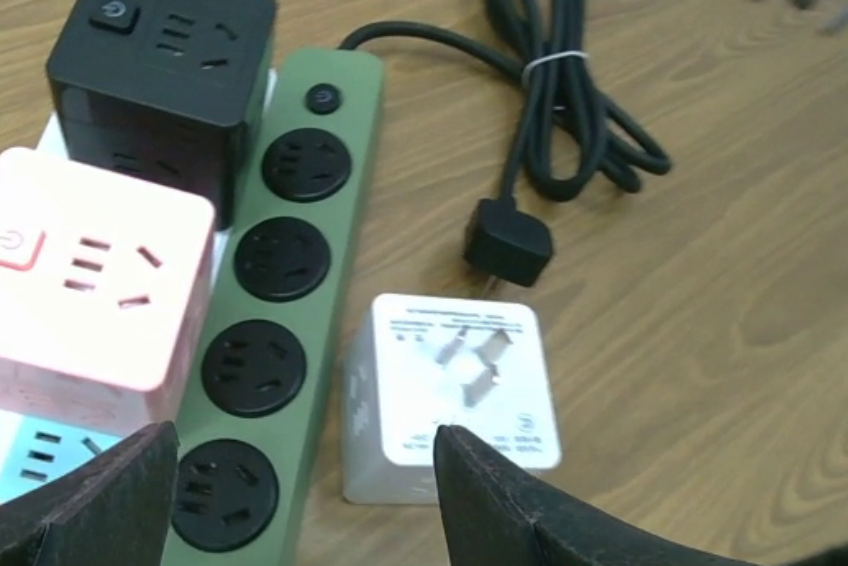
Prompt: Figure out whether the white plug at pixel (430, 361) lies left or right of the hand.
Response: right

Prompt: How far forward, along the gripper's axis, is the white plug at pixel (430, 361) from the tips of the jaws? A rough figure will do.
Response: 5 cm

